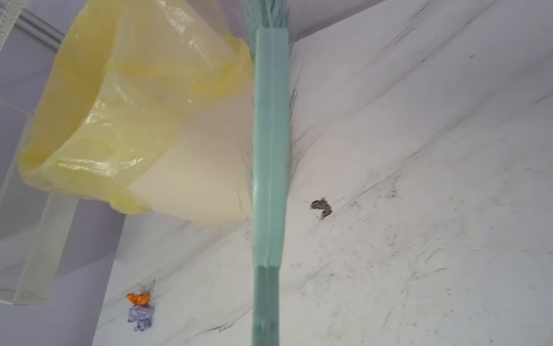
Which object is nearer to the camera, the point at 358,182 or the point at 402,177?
the point at 402,177

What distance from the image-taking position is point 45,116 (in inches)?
15.34

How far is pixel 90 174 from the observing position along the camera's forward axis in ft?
0.971

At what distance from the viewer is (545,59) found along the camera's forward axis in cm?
31.8

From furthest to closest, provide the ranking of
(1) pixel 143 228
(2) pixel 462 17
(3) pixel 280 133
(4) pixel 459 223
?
(1) pixel 143 228 → (2) pixel 462 17 → (4) pixel 459 223 → (3) pixel 280 133

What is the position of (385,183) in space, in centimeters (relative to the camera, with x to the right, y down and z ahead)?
(12.2, 1.3, 36.7)

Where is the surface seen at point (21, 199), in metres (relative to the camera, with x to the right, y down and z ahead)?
(-0.485, 0.048, 0.583)

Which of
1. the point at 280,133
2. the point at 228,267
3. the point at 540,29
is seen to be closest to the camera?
the point at 280,133

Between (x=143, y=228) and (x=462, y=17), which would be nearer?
(x=462, y=17)

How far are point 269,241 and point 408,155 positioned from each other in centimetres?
30.7

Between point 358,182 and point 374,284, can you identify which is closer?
point 374,284

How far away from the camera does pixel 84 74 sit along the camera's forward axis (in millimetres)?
427

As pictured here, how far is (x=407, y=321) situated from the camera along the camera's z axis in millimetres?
302

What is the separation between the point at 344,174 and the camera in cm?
40.3

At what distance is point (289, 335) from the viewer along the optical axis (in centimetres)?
36.8

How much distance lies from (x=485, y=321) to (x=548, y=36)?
25.2cm

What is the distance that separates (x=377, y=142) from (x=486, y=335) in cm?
21.1

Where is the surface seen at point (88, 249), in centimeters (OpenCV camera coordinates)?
(-42.8, 16.3, 69.8)

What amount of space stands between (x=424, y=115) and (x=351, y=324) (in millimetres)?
227

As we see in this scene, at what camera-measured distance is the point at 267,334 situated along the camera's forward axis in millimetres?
88

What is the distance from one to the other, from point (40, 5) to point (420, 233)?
2.466ft

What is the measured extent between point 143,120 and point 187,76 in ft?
0.198

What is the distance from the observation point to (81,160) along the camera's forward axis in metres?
0.282
